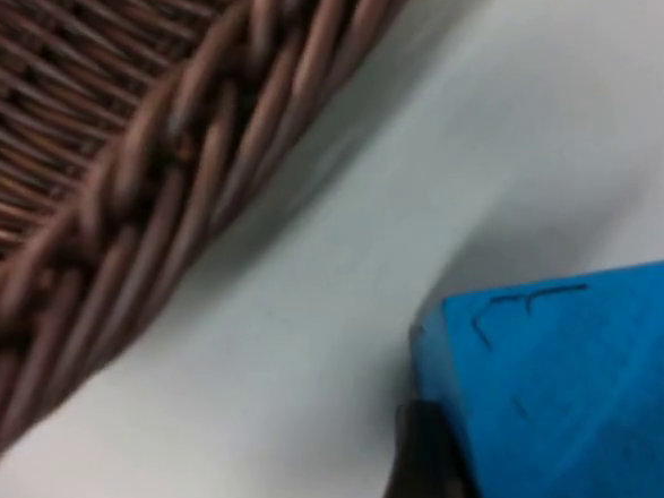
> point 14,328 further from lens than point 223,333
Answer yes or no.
no
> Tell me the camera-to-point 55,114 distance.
141 millimeters
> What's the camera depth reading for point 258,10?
93 millimeters
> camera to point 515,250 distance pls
150 millimeters
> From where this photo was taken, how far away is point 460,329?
98 millimeters
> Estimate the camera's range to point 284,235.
153 millimeters
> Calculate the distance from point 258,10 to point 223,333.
76 millimeters
